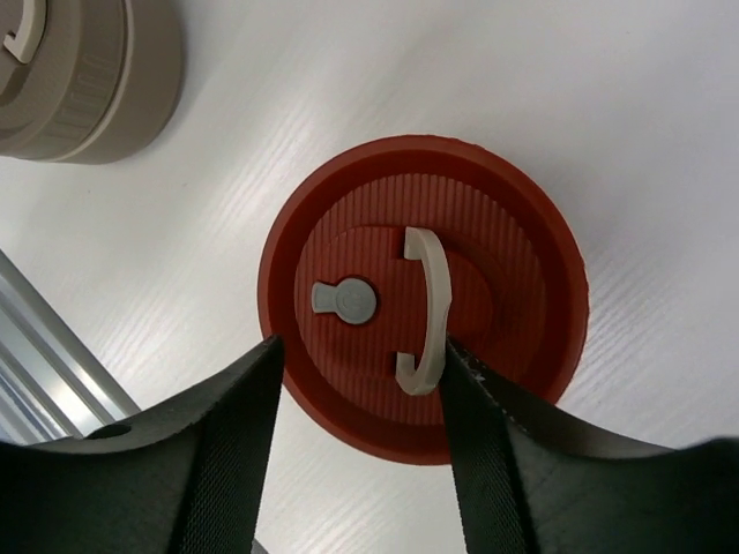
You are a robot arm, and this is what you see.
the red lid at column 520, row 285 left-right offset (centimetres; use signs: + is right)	5.4
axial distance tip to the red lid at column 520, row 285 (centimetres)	1.4
